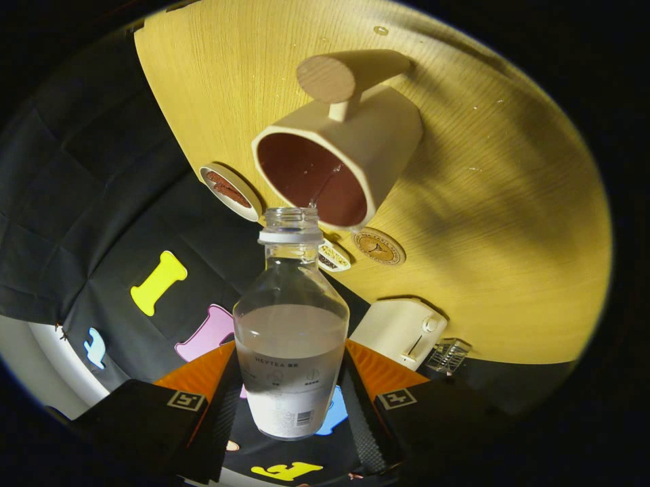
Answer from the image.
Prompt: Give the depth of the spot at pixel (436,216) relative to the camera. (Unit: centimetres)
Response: approx. 22.2 cm

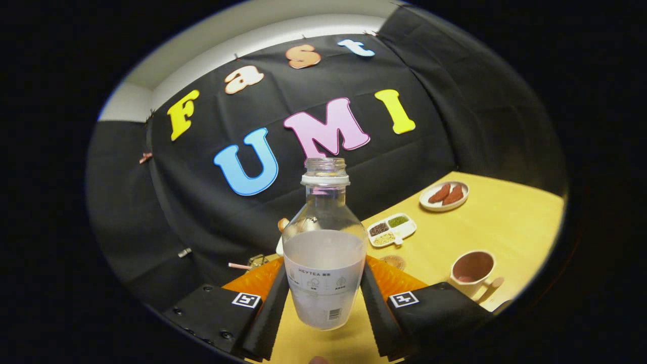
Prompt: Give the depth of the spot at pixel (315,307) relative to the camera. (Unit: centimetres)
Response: approx. 9.8 cm

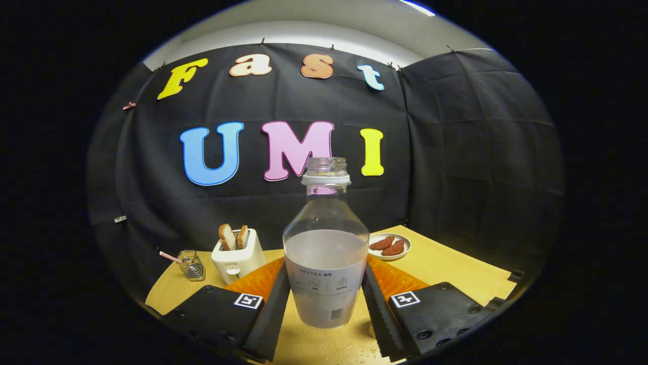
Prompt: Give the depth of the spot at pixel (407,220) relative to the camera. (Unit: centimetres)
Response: approx. 109.9 cm

